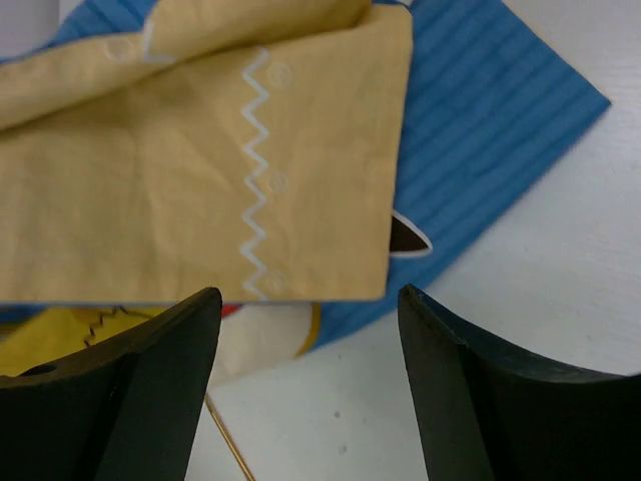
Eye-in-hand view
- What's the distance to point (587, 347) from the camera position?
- 206 mm
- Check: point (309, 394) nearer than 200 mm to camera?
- nope
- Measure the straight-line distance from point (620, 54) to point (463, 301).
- 149 mm
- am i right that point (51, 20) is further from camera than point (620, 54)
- yep
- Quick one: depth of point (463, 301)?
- 241 mm
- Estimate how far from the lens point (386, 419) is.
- 277 mm
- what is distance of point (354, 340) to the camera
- 288 mm
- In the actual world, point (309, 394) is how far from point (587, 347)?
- 196 mm
